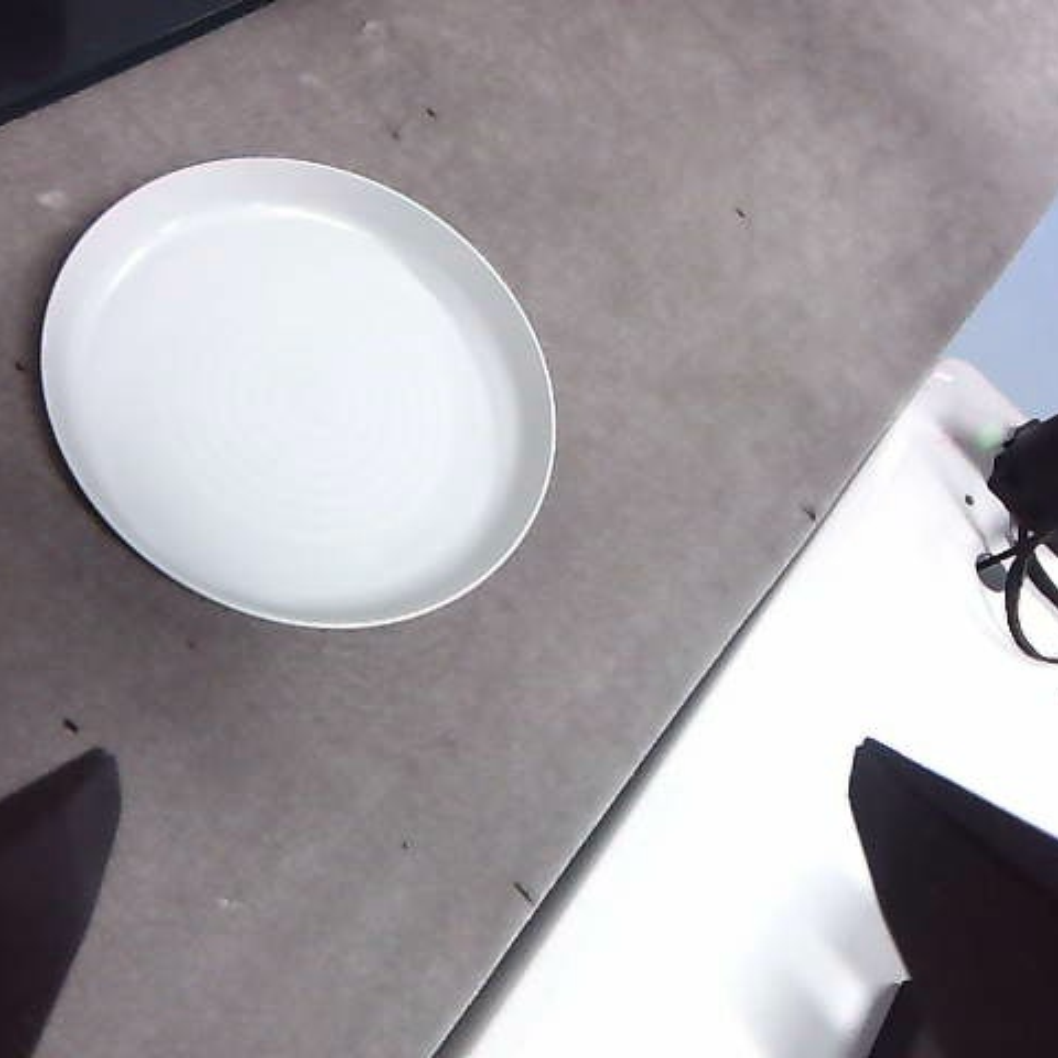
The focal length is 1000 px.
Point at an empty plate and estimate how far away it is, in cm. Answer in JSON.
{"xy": [296, 386], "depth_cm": 37.6}
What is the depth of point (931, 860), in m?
0.101
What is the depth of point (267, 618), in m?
0.332
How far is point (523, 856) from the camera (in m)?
0.352
